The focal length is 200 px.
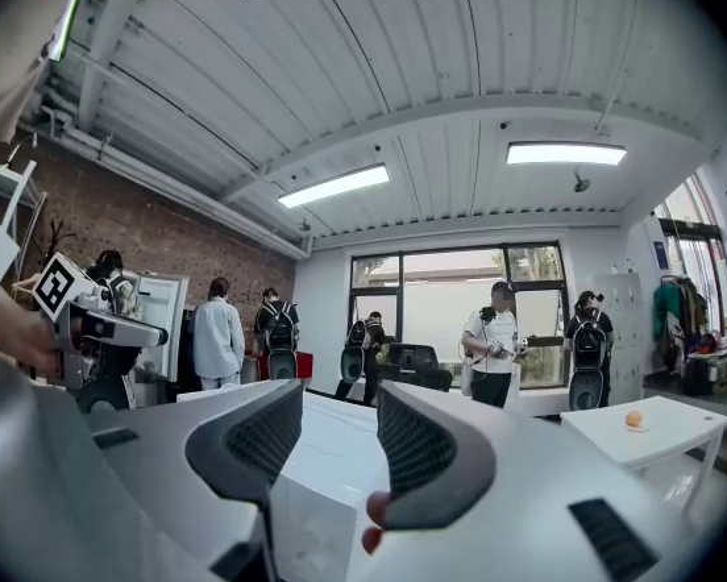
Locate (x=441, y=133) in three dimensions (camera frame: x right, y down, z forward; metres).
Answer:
(0.735, -1.406, 1.464)

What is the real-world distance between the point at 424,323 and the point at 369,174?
2.369 m

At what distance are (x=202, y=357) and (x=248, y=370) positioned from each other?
3.597 ft

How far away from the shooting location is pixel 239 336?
4.964ft

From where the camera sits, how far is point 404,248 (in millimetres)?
3350

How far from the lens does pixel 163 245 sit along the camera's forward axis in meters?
1.645

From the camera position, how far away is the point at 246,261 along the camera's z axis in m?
2.841

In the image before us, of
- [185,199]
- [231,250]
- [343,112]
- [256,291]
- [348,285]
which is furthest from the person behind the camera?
[348,285]

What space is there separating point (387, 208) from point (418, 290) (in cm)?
140.5

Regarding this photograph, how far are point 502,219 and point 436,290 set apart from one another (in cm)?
149.5

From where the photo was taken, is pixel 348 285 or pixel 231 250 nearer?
pixel 231 250

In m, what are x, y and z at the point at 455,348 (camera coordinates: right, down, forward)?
(1.414, 0.879, 2.903)

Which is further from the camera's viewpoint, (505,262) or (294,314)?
(505,262)

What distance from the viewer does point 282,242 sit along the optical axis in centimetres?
301.9

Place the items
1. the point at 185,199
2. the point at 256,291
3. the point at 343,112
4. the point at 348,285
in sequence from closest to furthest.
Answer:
the point at 343,112 < the point at 185,199 < the point at 256,291 < the point at 348,285

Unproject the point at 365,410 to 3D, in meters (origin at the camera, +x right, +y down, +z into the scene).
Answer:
(0.009, 0.287, 0.441)

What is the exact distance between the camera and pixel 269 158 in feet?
5.772

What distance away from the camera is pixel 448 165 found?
6.044 ft

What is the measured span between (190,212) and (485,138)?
11.353 feet

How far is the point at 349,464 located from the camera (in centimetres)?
23.1

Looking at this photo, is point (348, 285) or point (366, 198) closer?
point (366, 198)

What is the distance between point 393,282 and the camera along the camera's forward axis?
344.8cm

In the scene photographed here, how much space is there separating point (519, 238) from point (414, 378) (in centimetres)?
294.1
